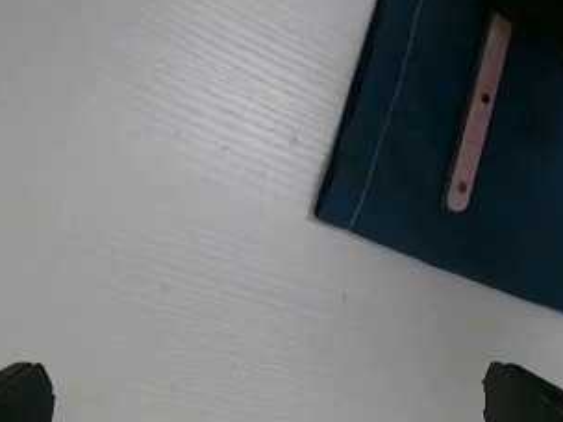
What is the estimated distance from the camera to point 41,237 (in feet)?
1.00

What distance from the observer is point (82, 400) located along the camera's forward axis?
311 millimetres

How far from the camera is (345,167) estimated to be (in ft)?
1.15

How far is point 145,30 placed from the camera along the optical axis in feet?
1.05

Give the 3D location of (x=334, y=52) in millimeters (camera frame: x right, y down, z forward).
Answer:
(25, -74, 352)

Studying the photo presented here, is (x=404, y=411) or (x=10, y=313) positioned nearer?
(x=10, y=313)

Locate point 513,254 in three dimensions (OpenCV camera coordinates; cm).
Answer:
(12.6, 2.4, 39.0)

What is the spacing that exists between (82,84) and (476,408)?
25.8 cm

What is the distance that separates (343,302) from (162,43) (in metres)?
0.15

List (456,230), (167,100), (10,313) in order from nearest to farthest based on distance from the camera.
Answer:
1. (10,313)
2. (167,100)
3. (456,230)

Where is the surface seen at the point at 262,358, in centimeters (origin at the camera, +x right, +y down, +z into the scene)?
(-0.9, 7.0, 34.1)

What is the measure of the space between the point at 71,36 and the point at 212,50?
0.06m

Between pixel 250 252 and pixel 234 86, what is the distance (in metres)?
0.08

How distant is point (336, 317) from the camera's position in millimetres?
354

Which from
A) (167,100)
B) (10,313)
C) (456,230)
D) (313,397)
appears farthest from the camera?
(456,230)

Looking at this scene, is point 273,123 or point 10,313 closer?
point 10,313

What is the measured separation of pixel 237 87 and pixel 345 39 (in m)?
0.06

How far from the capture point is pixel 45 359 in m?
0.31

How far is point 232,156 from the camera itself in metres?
0.34

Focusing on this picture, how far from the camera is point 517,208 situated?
389 millimetres

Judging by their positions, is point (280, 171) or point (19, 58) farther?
point (280, 171)

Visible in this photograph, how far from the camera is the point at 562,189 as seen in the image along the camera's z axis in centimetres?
39.9

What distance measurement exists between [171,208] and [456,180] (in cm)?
14.6
